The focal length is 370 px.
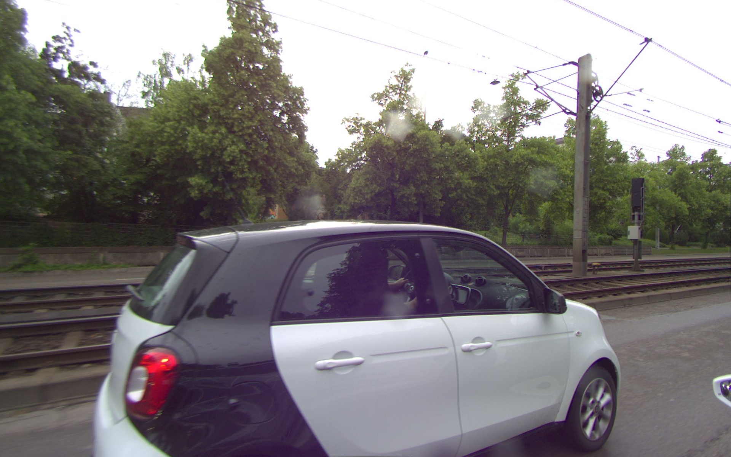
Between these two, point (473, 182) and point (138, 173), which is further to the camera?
point (473, 182)

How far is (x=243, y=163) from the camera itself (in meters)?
16.9

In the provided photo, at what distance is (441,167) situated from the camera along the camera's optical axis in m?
23.6

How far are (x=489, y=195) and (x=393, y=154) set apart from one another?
9.74 metres

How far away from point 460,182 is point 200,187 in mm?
17021

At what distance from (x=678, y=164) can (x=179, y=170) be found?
152 feet

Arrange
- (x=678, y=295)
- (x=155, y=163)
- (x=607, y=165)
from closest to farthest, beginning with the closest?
1. (x=678, y=295)
2. (x=155, y=163)
3. (x=607, y=165)

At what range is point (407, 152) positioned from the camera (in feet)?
71.8

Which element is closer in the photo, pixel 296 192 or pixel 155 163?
pixel 155 163

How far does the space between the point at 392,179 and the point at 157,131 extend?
12.3 metres

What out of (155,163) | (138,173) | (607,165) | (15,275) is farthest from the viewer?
(607,165)

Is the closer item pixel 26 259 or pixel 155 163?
pixel 26 259

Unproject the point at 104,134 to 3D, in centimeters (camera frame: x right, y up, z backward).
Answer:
(-1387, 490, -1971)

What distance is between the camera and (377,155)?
22.8 metres

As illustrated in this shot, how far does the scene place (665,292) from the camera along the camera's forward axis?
859 cm

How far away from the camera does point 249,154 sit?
1738 cm

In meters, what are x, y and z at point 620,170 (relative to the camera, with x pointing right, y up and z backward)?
(21.58, 5.02, -32.12)

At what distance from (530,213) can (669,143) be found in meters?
26.3

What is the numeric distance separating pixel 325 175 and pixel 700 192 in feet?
137

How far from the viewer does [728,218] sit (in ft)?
150

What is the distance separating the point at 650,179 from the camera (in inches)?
1395

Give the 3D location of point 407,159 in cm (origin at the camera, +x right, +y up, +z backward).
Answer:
(229, 396, -2159)

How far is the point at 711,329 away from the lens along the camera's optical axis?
5.76 m
